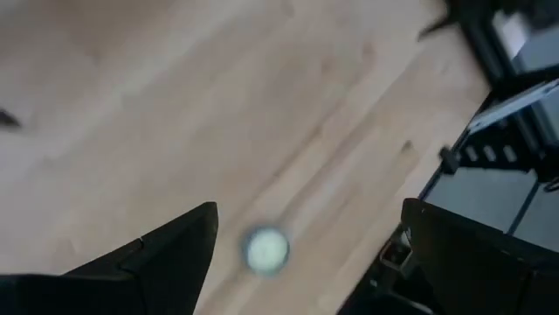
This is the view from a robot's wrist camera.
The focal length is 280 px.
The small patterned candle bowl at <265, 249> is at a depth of 35 cm.
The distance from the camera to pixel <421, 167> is 51 cm.
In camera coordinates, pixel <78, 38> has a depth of 30 cm.
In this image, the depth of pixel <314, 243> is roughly 42 cm.
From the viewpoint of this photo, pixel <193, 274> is 8 cm away.
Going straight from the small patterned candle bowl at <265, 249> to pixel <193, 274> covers 28 cm.
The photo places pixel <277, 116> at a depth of 39 cm.
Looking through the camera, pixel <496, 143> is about 66 cm away.
